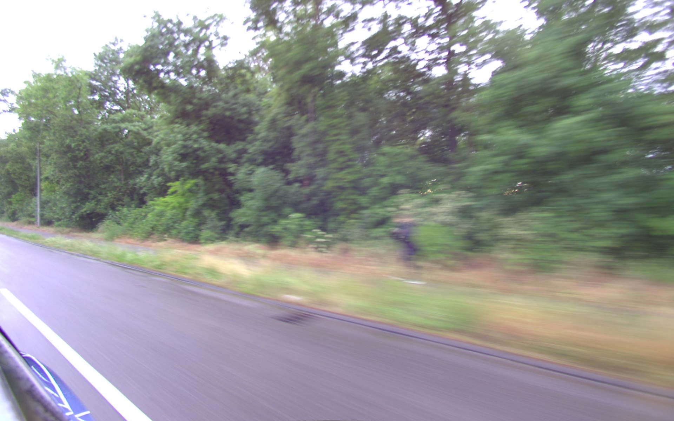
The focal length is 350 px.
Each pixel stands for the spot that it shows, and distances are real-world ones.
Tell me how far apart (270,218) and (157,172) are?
1859 centimetres

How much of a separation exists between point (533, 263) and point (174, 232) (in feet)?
60.5

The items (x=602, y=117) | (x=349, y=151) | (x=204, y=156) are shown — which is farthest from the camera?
(x=204, y=156)

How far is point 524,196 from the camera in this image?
13.0 meters

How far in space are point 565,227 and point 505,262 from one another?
1.57 meters

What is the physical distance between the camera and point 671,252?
9.03 meters

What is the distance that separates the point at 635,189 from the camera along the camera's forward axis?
871 cm

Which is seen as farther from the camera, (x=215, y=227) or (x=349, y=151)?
(x=215, y=227)

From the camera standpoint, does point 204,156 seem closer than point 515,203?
No

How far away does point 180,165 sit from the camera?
19350mm

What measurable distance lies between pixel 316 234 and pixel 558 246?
907 centimetres

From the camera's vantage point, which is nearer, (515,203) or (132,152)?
(515,203)

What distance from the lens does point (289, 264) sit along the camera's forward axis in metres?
12.5

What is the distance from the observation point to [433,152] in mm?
24175

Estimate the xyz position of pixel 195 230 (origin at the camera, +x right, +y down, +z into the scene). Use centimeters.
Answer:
(-816, 125, 2100)

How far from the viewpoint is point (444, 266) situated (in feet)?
32.8

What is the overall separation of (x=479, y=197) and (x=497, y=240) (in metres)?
3.15

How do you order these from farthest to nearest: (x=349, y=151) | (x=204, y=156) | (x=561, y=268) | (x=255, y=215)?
(x=204, y=156), (x=255, y=215), (x=349, y=151), (x=561, y=268)

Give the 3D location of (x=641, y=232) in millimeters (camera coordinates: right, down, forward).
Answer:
(7411, 545, 8391)

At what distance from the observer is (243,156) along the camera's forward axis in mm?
23076

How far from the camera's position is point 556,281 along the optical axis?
7890mm

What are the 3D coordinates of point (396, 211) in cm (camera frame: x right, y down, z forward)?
(232, 7, 1262)

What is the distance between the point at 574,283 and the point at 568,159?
11.3 feet
